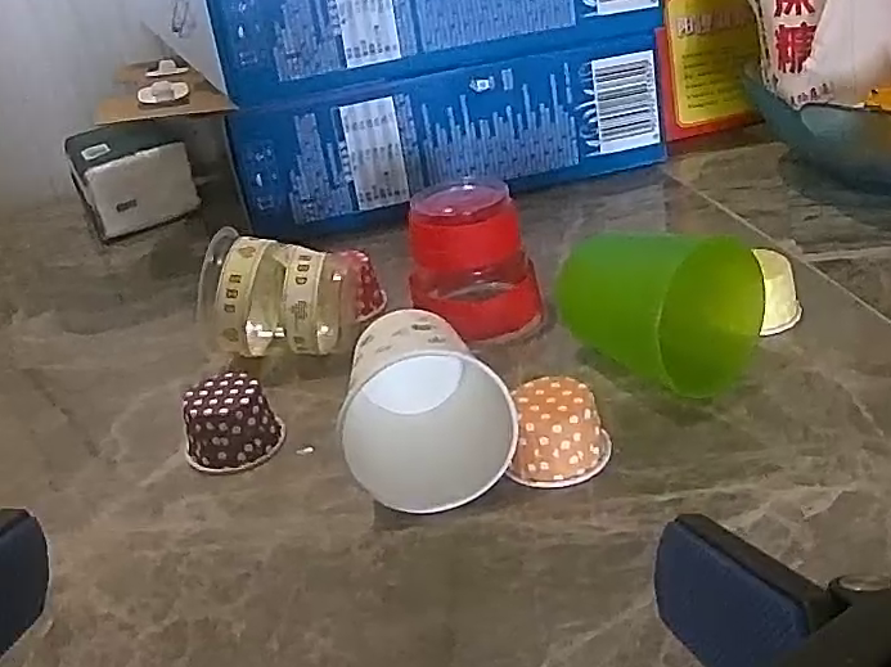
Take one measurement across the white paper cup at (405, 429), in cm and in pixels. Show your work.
Physical size: about 6.8 cm
Opposite edges: (355, 478), (478, 361)
Apparent size = sqrt((478 - 355)^2 + (478 - 361)^2) = 170 px
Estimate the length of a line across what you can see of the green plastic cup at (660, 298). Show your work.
Physical size: about 6.4 cm
Opposite edges: (657, 382), (663, 235)
Apparent size = sqrt((663 - 657)^2 + (382 - 235)^2) = 147 px
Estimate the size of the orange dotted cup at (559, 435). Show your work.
Physical size: about 4.6 cm
Opposite edges: (559, 377), (559, 487)
Apparent size = 487 - 377 = 110 px
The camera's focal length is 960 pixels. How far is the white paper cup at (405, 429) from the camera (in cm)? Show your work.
Depth = focal length * physical size / apparent size = 960 * 6.8 / 170 = 38.4 cm
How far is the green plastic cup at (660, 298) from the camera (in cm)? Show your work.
Depth = focal length * physical size / apparent size = 960 * 6.4 / 147 = 41.8 cm
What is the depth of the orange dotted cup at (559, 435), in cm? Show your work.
Depth = focal length * physical size / apparent size = 960 * 4.6 / 110 = 40.1 cm
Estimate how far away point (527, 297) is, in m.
0.500
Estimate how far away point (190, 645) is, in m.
0.341
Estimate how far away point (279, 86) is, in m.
0.622
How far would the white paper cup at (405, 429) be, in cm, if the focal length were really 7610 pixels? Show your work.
Depth = focal length * physical size / apparent size = 7610 * 6.8 / 170 = 304.4 cm
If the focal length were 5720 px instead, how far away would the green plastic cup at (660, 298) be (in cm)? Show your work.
Depth = focal length * physical size / apparent size = 5720 * 6.4 / 147 = 249.0 cm
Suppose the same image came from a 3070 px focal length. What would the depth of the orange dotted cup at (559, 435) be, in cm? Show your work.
Depth = focal length * physical size / apparent size = 3070 * 4.6 / 110 = 128.4 cm
